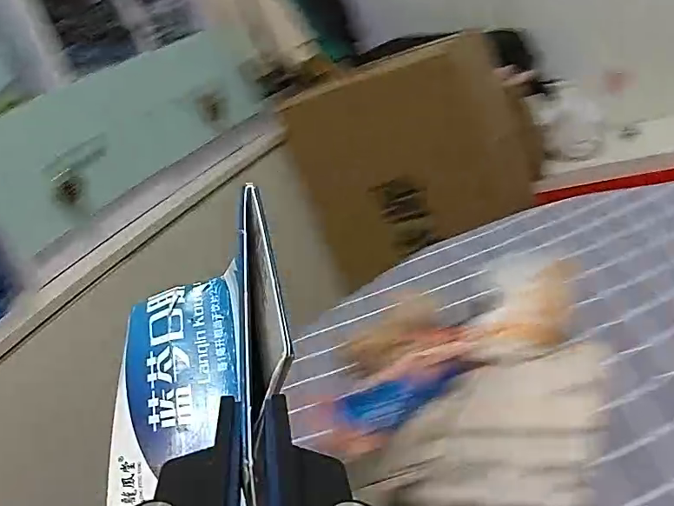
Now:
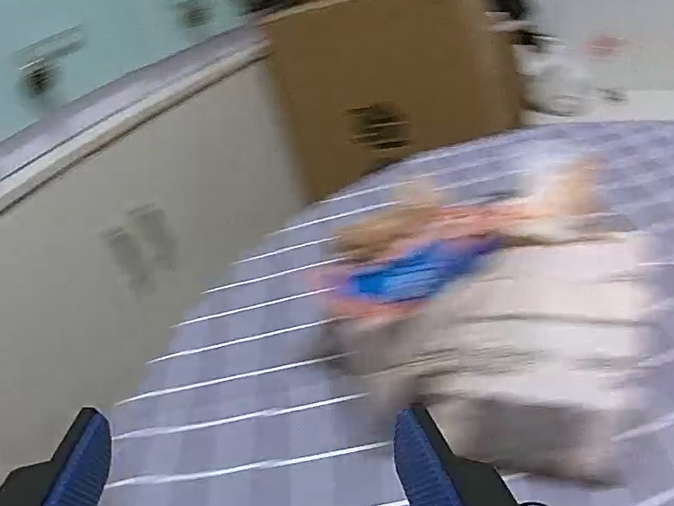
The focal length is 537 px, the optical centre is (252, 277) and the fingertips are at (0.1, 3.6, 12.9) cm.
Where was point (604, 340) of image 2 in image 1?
[554, 449]
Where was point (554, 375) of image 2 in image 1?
[510, 482]
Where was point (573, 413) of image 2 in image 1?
out of view
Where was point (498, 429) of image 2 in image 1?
out of view
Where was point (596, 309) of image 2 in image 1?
[547, 420]
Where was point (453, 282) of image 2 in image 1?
[423, 407]
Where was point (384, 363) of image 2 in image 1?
[368, 480]
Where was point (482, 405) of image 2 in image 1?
out of view
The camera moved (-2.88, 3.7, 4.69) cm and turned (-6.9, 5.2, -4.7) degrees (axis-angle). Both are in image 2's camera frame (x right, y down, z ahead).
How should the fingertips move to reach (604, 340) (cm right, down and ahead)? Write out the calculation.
In image 1: (554, 449)
Lens distortion: too large to triangulate
Estimated depth ~ 18.0 cm
Right of the camera ~ 14.1 cm
Down from the camera ~ 2.5 cm
Offset = (right, down, depth) - fingertips = (14.1, 2.5, 18.0) - (0.1, 3.6, 12.9) = (14.0, -1.1, 5.1) cm
Between the fingers? no
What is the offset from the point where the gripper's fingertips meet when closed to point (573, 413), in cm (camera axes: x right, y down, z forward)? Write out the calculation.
In image 1: out of view, so can't triangulate
Estimated depth ~ 17.1 cm
Right of the camera ~ 12.1 cm
Down from the camera ~ 5.1 cm
Offset = (right, down, depth) - fingertips = (12.1, 5.1, 17.1) - (0.1, 3.6, 12.9) = (12.0, 1.5, 4.2) cm
Between the fingers? no
